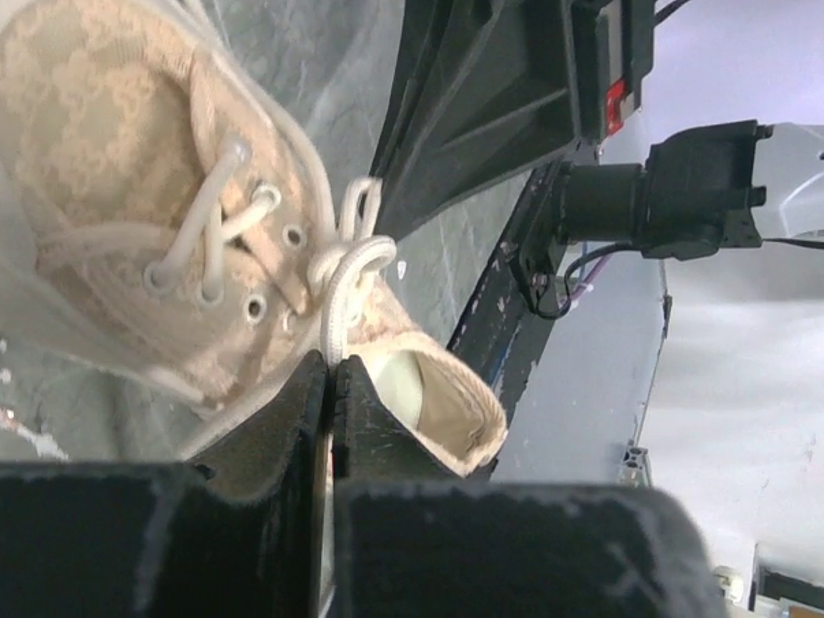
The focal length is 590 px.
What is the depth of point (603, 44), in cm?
17.8
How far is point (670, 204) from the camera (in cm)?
41.3
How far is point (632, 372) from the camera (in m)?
0.784
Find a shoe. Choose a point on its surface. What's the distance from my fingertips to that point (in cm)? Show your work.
Where the fingertips would meet: at (336, 363), depth ≈ 14.9 cm
Shoe: at (37, 138), depth ≈ 12.7 cm
Ahead = object depth - fingertip depth = 12.7 - 14.9 = -2.2 cm
Right of the fingertips ≈ -6.4 cm
Down from the fingertips ≈ -5.1 cm
Total distance = √(ahead² + right² + down²) = √((-2.2)² + (-6.4)² + (-5.1)²) = 8.5 cm
